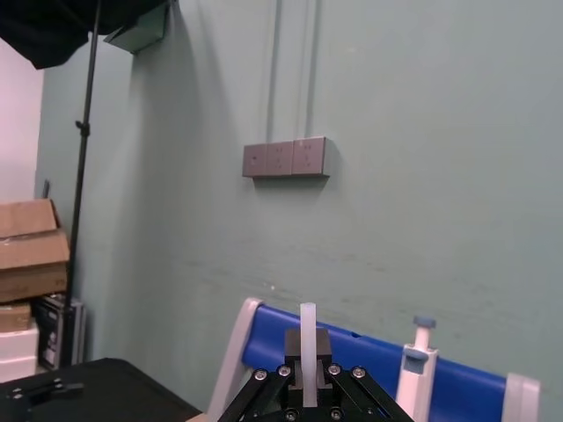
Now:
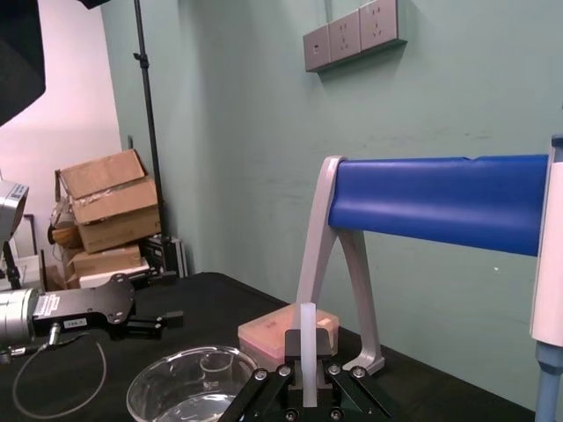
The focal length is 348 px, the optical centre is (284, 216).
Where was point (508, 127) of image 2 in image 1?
[399, 265]
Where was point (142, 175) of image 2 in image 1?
[53, 227]
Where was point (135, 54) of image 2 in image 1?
[77, 122]
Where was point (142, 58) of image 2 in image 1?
[84, 127]
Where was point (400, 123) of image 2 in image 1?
[317, 241]
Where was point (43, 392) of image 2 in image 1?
out of view
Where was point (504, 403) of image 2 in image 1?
out of view
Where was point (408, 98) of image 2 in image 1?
[326, 221]
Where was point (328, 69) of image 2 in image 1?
[262, 178]
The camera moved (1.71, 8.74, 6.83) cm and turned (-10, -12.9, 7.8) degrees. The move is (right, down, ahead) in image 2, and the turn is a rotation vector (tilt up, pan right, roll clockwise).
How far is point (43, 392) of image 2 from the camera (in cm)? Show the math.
Same point in image 1: out of view, so can't triangulate
Estimated depth ≈ 43.4 cm
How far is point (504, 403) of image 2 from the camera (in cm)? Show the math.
Same point in image 1: out of view, so can't triangulate
Estimated depth ≈ 37.1 cm
